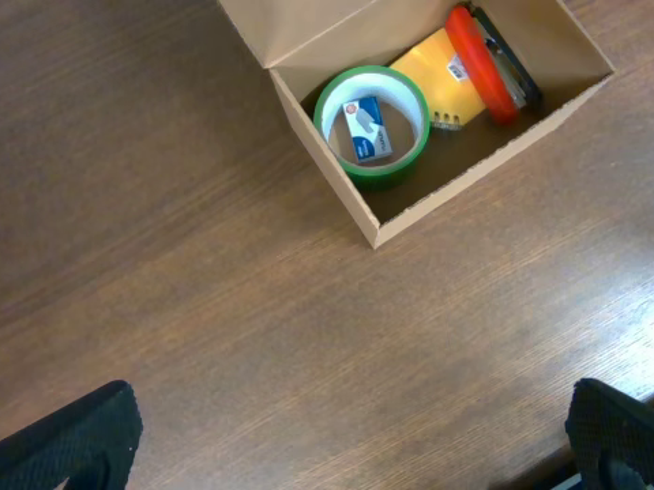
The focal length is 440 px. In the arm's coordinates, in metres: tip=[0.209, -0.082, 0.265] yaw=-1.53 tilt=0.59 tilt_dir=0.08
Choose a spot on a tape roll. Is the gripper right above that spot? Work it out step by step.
Tape roll: pixel (365, 80)
Where the gripper would land: (368, 331)
Offset right in the image ≈ -0.002 m
Offset up in the image ≈ 0.200 m
Image right, in the arm's axes = (cos(yaw), sin(yaw)) = (cos(-1.53), sin(-1.53)) = (0.041, -0.999)
Image up, in the arm's axes = (-sin(yaw), cos(yaw)) = (0.999, 0.041)
Move = offset right × image right + offset up × image up = -0.002 × (0.041, -0.999) + 0.200 × (0.999, 0.041) = (0.200, 0.010) m
Goal = tip + move = (0.209, -0.082) + (0.200, 0.010) = (0.409, -0.072) m
Length of the move = √(0.200² + 0.010²) = 0.200 m
Lined up (within 0.02 m)? 0.200 ≥ 0.02, so no
